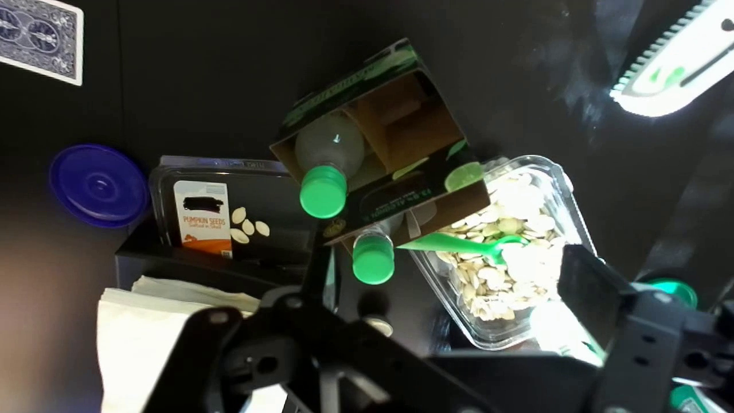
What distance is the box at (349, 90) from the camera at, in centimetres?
28.8 cm or so.
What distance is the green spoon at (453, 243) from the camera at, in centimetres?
36.2 cm or so.
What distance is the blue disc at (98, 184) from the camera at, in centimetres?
40.5 cm or so.
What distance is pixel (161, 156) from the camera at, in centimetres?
39.0 cm or so.
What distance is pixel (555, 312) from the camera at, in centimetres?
41.9 cm or so.
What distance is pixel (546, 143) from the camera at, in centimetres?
39.1 cm or so.
